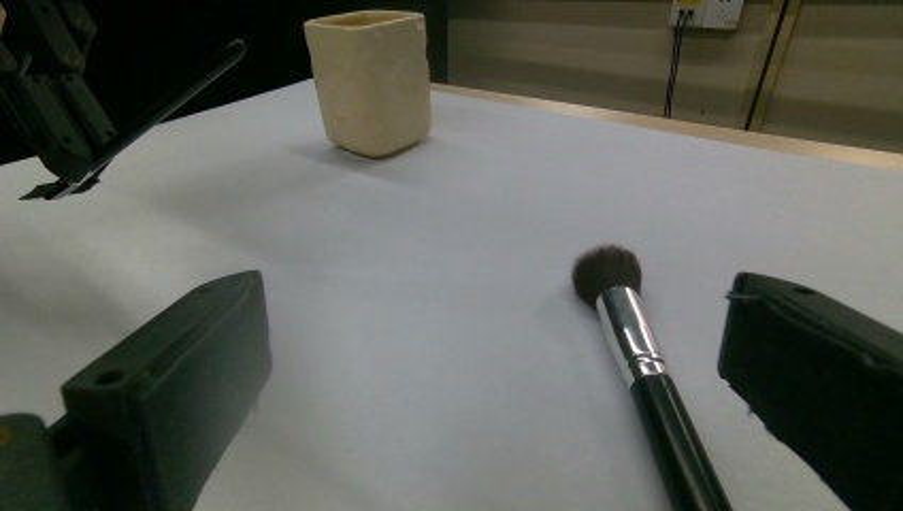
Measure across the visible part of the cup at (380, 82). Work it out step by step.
True size ≈ 9.8 cm
Edges: (316, 88), (428, 79)
Apparent size = √((428 - 316)² + (88 - 79)²) = 112 px
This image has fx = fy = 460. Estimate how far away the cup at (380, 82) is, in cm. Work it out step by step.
Distance = focal length × true size / apparent size = 460 × 9.8 / 112 = 40.2 cm
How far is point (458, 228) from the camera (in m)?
0.305
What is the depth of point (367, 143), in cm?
40.0
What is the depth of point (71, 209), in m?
0.366
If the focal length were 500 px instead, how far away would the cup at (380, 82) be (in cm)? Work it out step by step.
Distance = focal length × true size / apparent size = 500 × 9.8 / 112 = 43.8 cm
